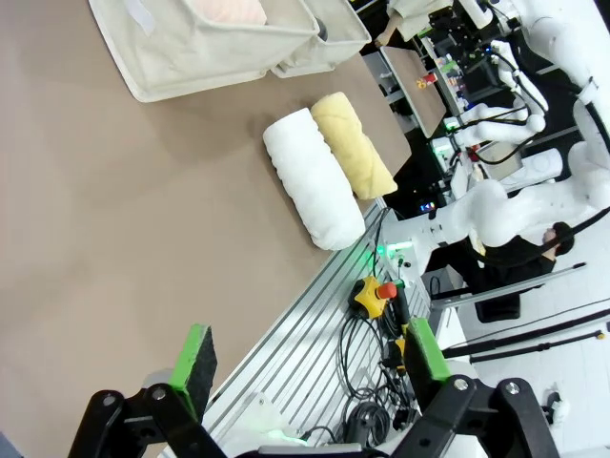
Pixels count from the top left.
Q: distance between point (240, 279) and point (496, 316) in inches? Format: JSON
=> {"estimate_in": 101.6}
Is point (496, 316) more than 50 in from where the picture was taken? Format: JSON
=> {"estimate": true}
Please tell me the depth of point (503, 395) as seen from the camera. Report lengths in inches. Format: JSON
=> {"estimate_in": 3.4}
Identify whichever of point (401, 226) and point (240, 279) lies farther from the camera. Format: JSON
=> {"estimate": "point (401, 226)"}
